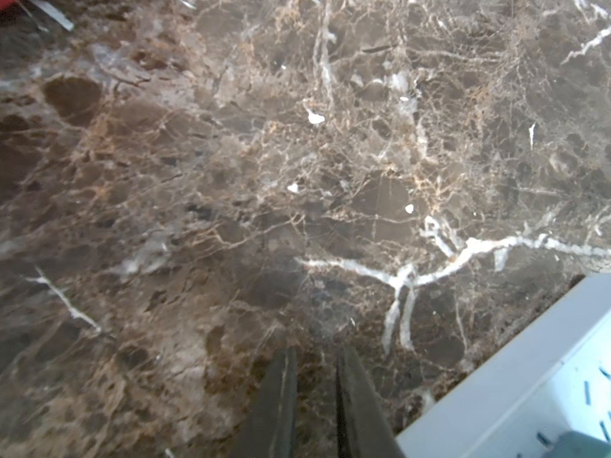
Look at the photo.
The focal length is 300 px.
Teleop check: in the wrist view, should I jog up or down to line up with the power strip near (x=591, y=374), and how far, in metres?

Down: 0.020 meters.

How far do I need to slide sideways to line up with the power strip near (x=591, y=374), in metres?

Right: 0.106 meters.

